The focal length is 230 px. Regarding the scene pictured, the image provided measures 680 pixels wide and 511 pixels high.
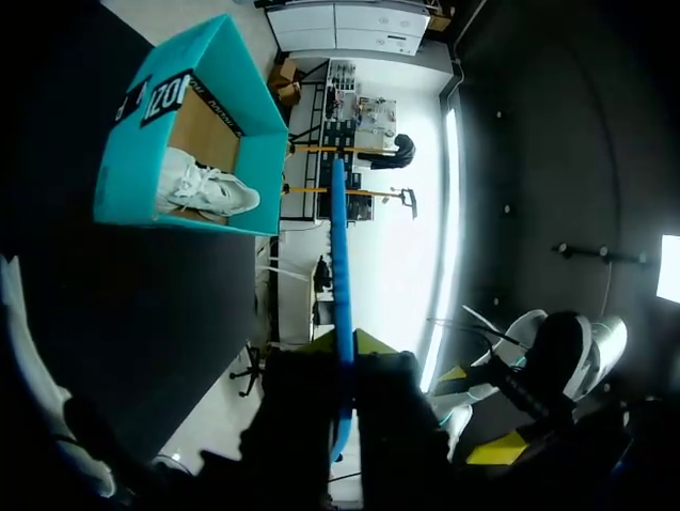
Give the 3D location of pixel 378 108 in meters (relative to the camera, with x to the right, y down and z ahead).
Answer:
(0.565, -2.188, 2.807)

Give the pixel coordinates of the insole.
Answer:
(340, 288)

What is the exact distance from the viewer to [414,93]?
278.9 cm

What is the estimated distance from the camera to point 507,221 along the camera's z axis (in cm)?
252.0

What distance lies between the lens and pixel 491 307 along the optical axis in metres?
2.805

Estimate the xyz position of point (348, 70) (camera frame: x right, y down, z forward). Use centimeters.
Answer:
(10.4, -257.7, 234.7)

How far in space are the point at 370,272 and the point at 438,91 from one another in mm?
3135

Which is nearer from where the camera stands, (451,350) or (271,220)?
(271,220)

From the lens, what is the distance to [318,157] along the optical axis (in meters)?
2.459

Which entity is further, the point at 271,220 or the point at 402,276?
the point at 402,276

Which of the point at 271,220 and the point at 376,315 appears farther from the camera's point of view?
the point at 376,315

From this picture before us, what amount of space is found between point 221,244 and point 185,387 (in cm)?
37.3

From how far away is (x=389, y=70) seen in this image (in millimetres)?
2324

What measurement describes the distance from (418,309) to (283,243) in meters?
2.213

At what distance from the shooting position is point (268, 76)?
2.006m

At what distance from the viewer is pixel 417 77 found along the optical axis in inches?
94.81

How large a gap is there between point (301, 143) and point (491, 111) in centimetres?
306.8

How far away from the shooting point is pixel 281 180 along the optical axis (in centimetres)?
53.1
